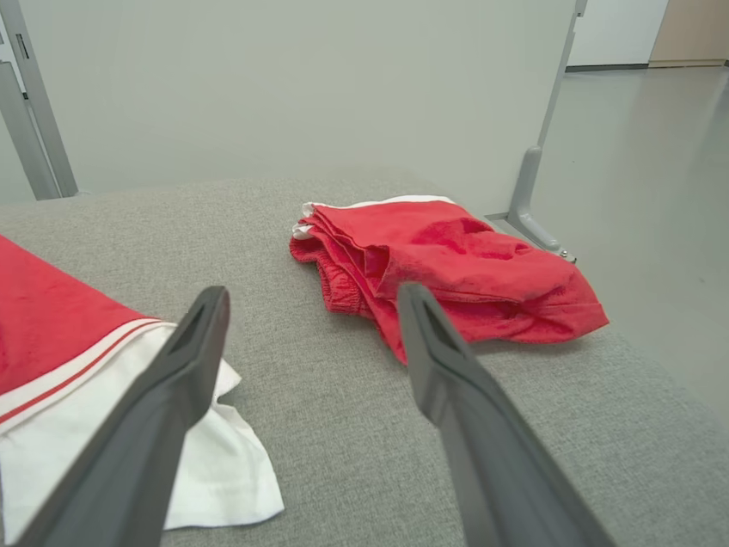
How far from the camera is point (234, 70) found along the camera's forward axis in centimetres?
69.2

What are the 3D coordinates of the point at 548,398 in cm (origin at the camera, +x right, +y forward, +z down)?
(10.1, 25.6, 7.0)

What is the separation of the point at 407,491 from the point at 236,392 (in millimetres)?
99

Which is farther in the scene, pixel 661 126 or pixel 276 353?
pixel 661 126

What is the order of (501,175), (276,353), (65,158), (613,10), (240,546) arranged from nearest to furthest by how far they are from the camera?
(240,546)
(276,353)
(65,158)
(501,175)
(613,10)

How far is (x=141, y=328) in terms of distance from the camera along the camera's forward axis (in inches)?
8.68

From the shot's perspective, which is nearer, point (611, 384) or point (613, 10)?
point (611, 384)

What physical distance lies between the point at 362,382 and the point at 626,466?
0.445 feet

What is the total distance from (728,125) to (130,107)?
2.877m

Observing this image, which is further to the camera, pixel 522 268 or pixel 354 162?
pixel 354 162

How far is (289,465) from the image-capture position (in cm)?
20.3

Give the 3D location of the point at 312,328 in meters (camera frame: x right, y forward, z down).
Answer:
(-0.033, 0.273, 0.036)

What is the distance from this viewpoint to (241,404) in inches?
8.78

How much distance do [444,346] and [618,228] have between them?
61.82 inches

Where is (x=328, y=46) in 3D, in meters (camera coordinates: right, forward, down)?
(-0.061, 0.729, -0.393)

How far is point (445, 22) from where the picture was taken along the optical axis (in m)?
0.782

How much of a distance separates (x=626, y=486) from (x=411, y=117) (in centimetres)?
75.6

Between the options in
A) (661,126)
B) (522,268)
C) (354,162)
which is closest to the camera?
(522,268)

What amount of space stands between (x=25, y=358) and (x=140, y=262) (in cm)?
12.4

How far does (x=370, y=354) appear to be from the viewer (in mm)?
262

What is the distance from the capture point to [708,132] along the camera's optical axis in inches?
89.88

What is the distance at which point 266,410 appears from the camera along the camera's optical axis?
223mm

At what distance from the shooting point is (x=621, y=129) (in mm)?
2307
